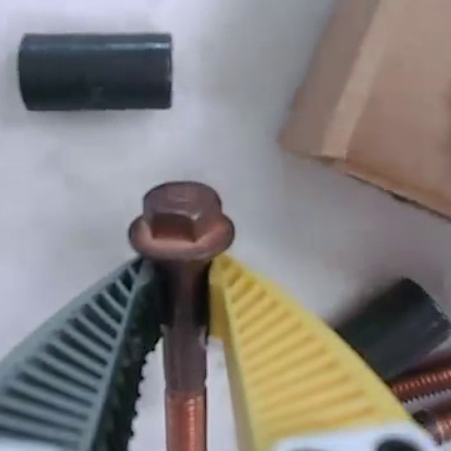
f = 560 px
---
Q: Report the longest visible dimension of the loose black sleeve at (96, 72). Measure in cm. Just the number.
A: 3.5
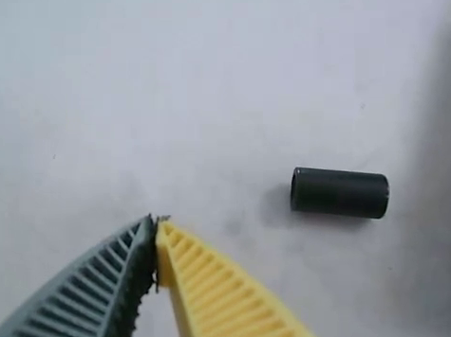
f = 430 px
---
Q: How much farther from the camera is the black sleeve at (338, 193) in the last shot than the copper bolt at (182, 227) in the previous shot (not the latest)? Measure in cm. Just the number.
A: 4.9
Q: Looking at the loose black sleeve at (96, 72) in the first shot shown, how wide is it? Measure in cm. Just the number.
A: 1.8
